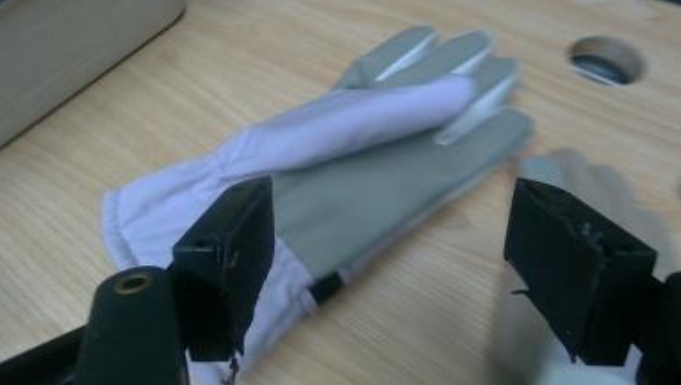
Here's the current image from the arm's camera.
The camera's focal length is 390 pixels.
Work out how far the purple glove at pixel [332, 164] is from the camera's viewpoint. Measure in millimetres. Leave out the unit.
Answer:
201
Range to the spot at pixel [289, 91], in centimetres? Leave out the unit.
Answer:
26.9
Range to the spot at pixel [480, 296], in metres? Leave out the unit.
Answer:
0.190
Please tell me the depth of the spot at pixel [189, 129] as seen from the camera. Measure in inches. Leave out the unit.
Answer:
10.2
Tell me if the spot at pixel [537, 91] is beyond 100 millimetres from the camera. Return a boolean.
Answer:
True
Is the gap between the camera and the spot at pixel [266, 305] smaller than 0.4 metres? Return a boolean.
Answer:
True
